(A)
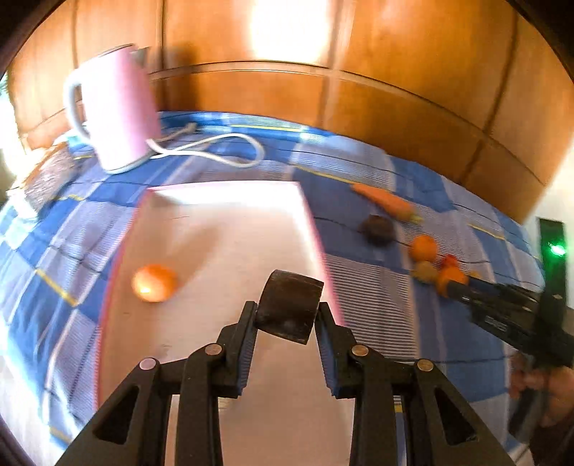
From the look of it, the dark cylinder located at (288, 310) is 10 cm from the camera.
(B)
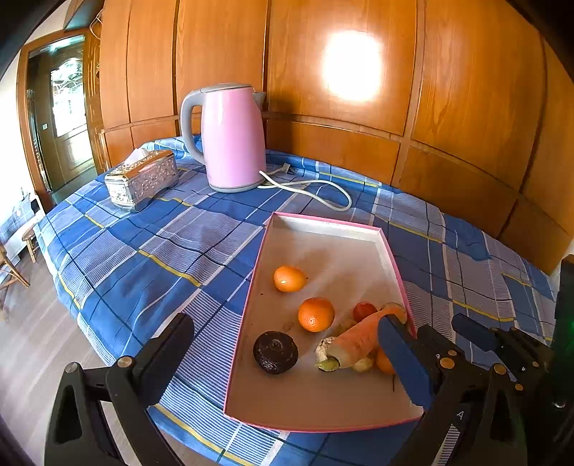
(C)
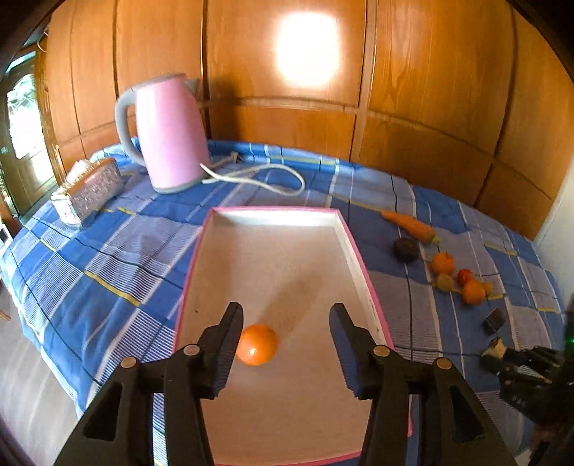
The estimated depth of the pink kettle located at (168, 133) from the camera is 32 cm.
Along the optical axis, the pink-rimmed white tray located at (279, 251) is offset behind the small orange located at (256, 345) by 12 cm.
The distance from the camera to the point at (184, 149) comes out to 36 cm.
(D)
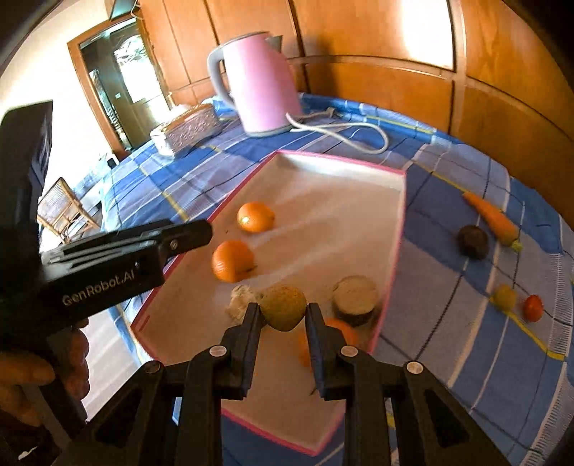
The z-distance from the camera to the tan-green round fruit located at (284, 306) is 11 cm.
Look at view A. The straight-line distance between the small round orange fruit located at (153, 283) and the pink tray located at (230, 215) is 12 cm.
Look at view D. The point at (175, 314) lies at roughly 19 cm from the camera.
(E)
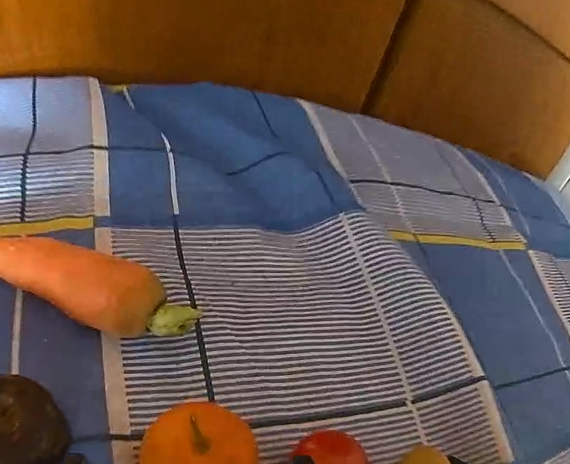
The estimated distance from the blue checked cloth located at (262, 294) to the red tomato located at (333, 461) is 9 cm.
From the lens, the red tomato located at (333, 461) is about 13 cm away.
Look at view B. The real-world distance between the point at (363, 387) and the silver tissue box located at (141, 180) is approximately 54 cm.
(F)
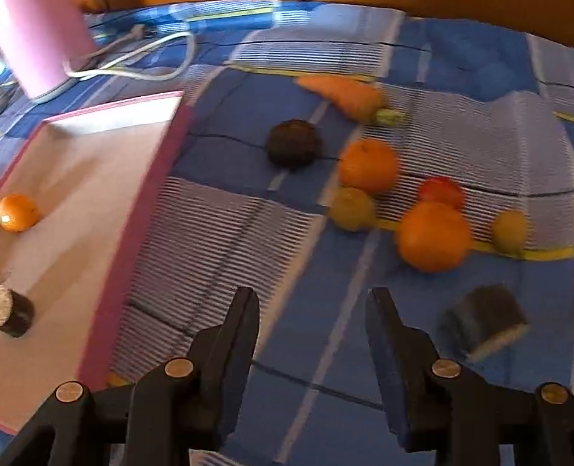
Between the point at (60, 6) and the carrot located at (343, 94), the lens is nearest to the carrot located at (343, 94).
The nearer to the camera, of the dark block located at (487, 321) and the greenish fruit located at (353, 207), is the dark block.
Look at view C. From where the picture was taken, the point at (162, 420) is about 13 cm away.
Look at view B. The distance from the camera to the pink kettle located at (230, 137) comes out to 40 cm.
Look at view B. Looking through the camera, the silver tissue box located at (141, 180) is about 40 cm away.
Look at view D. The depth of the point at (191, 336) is 18 cm.
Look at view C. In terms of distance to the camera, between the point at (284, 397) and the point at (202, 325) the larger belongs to the point at (202, 325).
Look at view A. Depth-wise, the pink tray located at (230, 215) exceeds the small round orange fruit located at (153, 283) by 9 cm.
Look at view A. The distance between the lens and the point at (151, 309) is 17 cm.
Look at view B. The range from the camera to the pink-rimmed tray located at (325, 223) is 35 cm.
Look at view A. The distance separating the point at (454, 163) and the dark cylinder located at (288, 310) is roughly 55 cm.
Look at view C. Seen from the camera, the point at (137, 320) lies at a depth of 20 cm.
